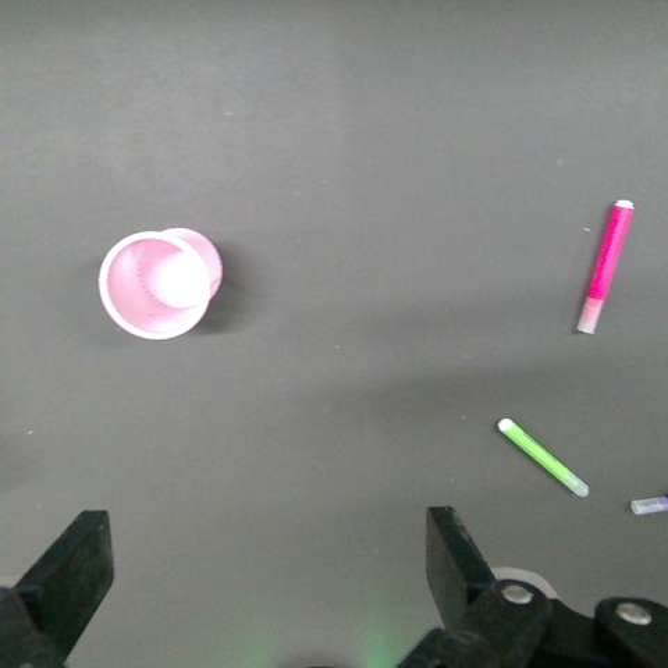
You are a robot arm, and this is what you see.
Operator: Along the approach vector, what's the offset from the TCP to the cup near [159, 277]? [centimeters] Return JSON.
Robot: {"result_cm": 38.1}
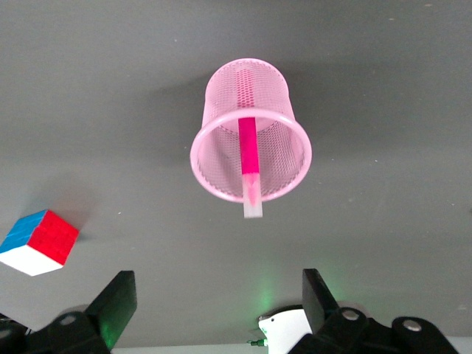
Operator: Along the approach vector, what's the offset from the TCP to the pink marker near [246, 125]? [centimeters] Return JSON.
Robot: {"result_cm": 7.6}
